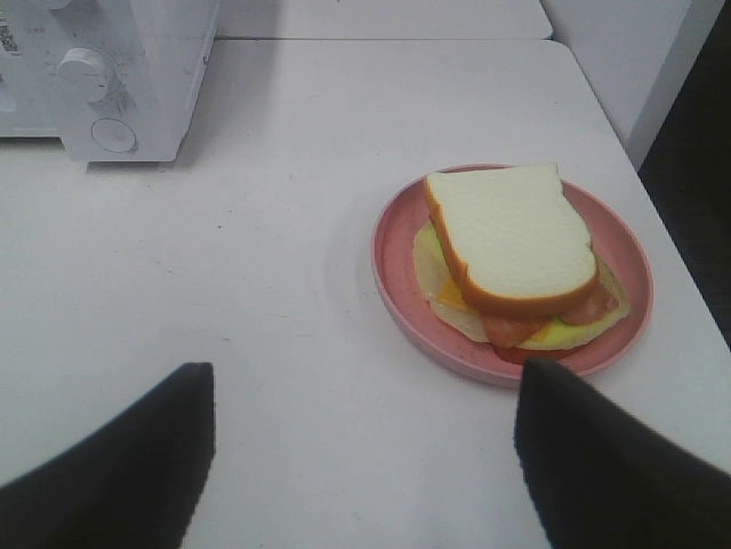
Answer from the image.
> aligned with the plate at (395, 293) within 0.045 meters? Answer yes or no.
No.
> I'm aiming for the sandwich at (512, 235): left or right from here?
right
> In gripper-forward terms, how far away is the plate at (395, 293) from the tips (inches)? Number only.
11.3
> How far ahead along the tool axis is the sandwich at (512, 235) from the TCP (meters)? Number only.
0.285
